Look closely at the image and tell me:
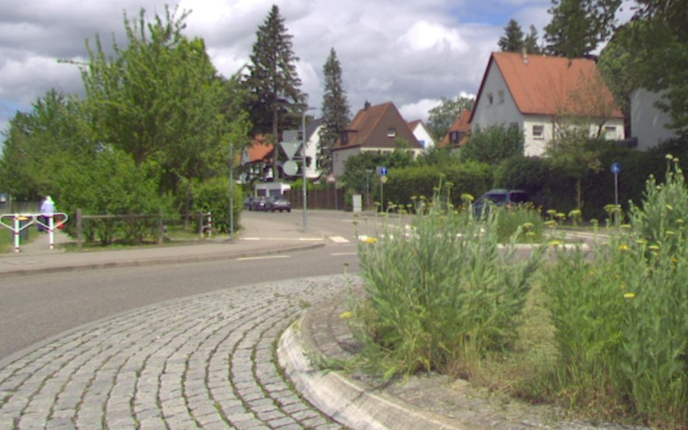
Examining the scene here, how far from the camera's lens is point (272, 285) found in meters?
13.6

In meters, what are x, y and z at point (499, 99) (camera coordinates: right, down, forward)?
(11.95, -8.51, 59.28)

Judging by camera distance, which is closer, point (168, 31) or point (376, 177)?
point (168, 31)

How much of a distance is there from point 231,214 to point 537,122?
31241 millimetres

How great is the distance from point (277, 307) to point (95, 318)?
83.2 inches

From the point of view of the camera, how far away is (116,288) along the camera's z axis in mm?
13809

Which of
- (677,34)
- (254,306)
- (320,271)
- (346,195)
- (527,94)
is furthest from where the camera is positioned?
(346,195)

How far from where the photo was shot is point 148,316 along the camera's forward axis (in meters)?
10.1

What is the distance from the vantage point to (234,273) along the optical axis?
16.6m

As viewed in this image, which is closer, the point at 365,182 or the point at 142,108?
the point at 142,108

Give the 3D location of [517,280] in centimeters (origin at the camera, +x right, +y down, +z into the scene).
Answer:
(120, 44, 535)

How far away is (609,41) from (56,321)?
111 ft

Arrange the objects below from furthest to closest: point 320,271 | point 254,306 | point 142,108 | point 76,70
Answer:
point 142,108
point 76,70
point 320,271
point 254,306

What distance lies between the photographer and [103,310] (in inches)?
435

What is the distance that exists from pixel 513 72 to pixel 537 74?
7.55 ft

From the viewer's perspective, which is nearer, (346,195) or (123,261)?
(123,261)

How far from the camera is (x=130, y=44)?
78.6 ft

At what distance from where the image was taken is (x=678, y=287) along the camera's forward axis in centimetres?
439

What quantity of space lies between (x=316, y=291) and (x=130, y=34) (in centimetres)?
1477

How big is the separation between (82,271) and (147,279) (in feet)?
6.62

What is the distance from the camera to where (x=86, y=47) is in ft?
74.4

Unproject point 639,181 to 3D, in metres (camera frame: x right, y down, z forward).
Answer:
(13.44, -1.46, 34.81)

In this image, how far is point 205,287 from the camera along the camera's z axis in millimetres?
13610
